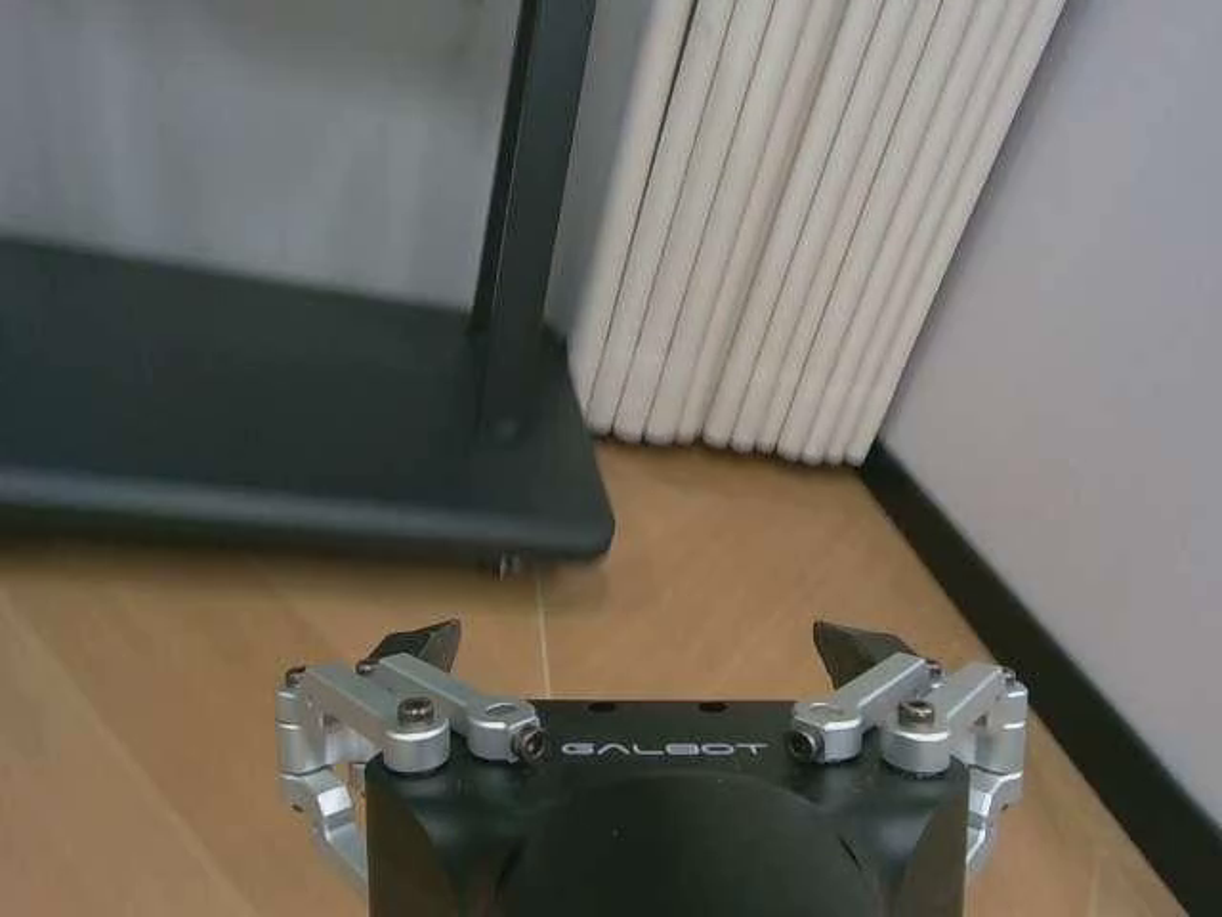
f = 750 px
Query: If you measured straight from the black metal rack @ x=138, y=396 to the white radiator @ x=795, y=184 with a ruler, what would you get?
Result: About 0.607 meters
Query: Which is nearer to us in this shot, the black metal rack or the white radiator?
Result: The black metal rack
